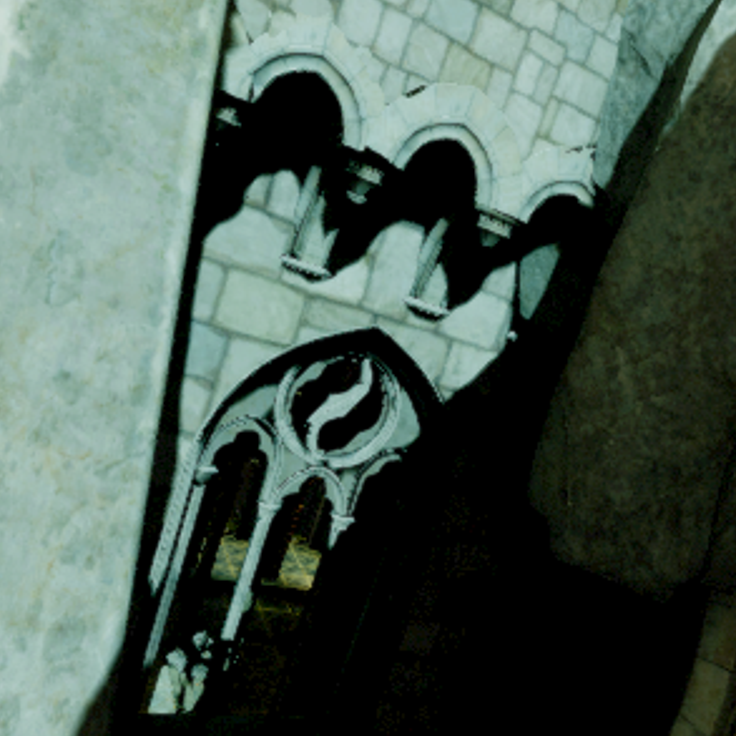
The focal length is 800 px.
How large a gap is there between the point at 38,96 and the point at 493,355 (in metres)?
5.59

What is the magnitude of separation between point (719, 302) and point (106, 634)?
511cm

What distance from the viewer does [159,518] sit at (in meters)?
7.88

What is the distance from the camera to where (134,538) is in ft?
10.4

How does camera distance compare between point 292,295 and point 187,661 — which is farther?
point 187,661

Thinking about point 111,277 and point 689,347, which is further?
point 689,347

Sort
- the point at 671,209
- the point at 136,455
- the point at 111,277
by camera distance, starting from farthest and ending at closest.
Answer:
the point at 671,209, the point at 111,277, the point at 136,455

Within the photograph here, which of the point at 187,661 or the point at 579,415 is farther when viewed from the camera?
the point at 187,661

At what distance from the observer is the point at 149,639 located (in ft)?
28.1

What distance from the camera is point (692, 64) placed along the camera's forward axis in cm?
608

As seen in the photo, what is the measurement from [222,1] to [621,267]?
12.4ft

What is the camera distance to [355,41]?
6.44m

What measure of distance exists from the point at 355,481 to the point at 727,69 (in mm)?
5260

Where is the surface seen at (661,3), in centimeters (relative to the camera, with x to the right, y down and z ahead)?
(247, -296, 677)

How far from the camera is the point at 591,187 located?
7.29 meters

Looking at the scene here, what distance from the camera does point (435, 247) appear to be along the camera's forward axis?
7.80 m

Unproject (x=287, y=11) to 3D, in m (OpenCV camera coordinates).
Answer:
(-0.49, -2.46, 6.27)

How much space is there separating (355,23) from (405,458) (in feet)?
14.3

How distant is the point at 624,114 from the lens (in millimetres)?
7023

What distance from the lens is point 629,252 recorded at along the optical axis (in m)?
6.57

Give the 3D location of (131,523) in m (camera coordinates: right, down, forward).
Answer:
(-0.86, 0.61, 3.18)

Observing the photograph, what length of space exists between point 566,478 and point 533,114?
312cm

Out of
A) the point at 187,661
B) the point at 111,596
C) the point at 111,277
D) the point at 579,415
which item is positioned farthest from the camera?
the point at 187,661
